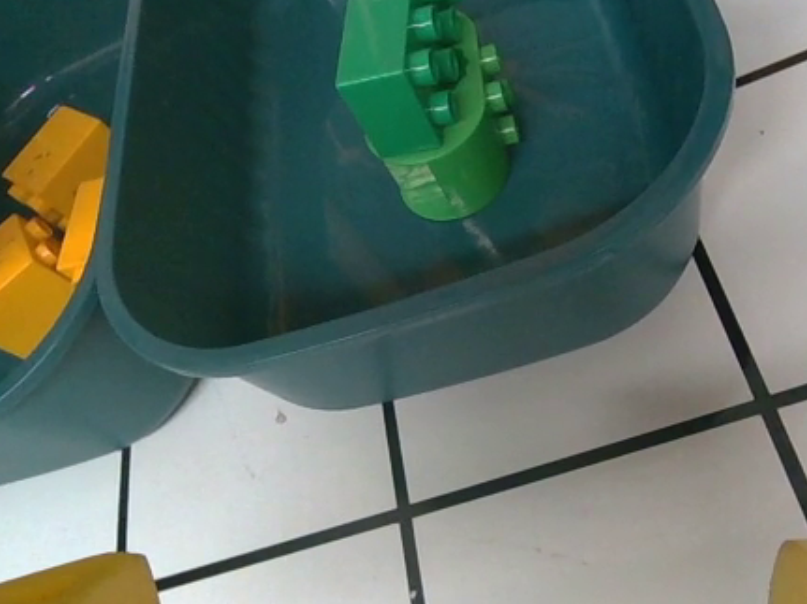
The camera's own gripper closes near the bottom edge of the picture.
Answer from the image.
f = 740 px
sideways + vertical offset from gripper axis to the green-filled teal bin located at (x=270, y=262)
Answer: It's 6.2 centimetres left and 2.5 centimetres down.
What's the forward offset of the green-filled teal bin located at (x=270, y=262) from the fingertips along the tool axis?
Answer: 16.9 centimetres more.
